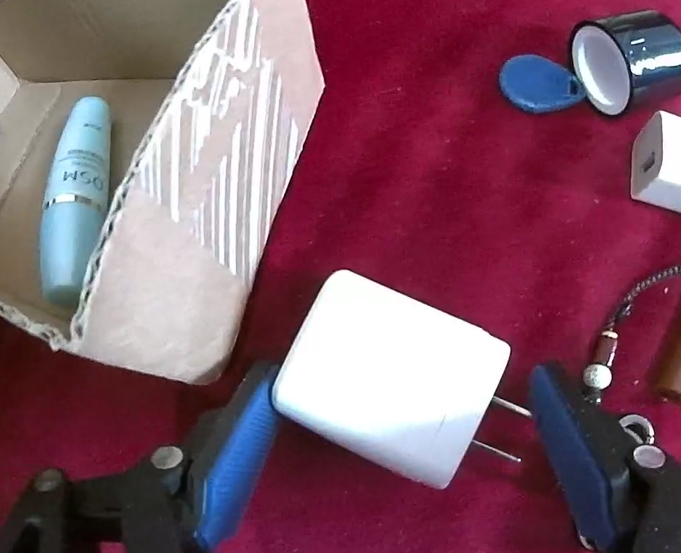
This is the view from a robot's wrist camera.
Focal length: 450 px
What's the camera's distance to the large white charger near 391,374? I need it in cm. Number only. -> 10.7
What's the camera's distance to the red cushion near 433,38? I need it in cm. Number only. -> 16.1
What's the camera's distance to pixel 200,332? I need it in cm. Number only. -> 11.5
